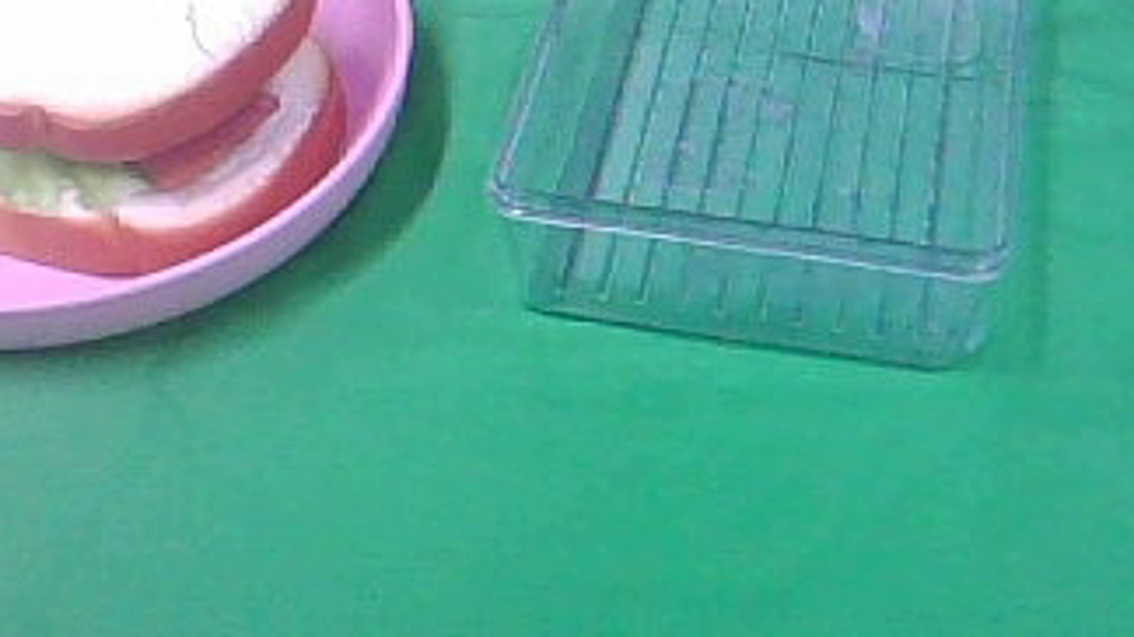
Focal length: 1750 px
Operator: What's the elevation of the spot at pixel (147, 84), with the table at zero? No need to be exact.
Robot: 0.05 m
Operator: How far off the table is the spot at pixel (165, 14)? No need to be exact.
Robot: 0.06 m
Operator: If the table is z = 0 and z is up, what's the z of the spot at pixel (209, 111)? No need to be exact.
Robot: 0.04 m
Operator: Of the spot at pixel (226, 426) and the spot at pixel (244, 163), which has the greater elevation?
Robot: the spot at pixel (244, 163)
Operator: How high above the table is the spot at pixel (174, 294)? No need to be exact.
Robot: 0.02 m
